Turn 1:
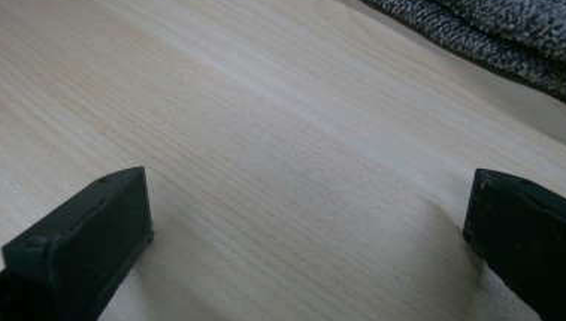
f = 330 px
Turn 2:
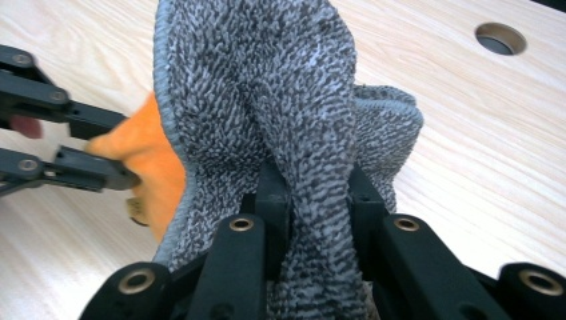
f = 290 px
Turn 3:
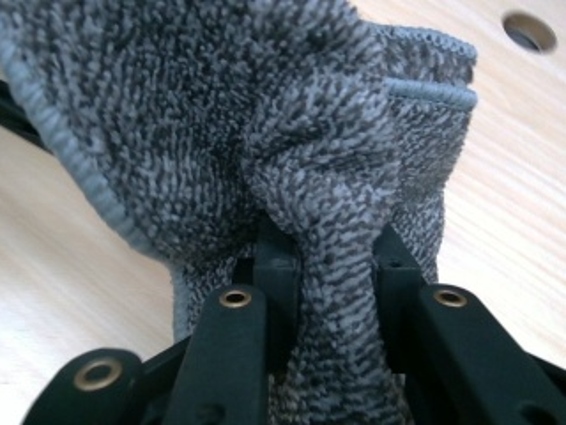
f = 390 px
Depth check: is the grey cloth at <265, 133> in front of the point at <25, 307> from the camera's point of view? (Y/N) Y
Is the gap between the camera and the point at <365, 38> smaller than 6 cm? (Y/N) N
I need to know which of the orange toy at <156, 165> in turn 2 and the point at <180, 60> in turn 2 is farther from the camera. the orange toy at <156, 165> in turn 2
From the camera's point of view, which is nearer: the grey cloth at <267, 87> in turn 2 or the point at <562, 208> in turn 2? the grey cloth at <267, 87> in turn 2
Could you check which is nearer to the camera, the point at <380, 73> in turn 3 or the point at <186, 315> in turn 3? the point at <380, 73> in turn 3
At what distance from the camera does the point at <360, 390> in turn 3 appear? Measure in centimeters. about 7.5 cm
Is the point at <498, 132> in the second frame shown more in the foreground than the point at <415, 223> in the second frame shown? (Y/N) N
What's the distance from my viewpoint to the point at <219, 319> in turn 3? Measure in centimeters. about 6.6 cm
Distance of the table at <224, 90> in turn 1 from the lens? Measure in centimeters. about 12.3 cm
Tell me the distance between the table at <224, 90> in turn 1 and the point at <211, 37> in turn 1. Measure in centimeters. about 2.9 cm
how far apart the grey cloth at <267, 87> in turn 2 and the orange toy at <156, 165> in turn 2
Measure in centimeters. about 7.9 cm
